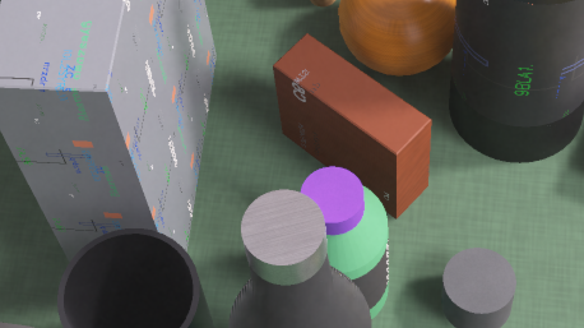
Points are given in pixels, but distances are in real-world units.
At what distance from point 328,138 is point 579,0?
6.47 inches

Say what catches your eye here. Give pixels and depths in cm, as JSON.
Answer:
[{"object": "box", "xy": [103, 33], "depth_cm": 51.4}, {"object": "cylinder", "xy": [478, 291], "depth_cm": 64.2}, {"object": "bottle", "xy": [300, 320], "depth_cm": 47.7}]

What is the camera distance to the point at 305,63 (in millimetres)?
663

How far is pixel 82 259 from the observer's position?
583 millimetres

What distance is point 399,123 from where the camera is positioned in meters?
0.64

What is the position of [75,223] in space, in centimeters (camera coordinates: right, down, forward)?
(-10.9, 3.0, 61.6)

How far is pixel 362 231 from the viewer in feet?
1.96

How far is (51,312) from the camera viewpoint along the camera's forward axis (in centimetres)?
68.3

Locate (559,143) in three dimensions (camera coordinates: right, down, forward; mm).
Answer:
(148, -12, 701)

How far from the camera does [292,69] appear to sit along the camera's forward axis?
661 millimetres

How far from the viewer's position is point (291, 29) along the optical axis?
0.77 metres

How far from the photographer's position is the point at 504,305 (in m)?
0.64
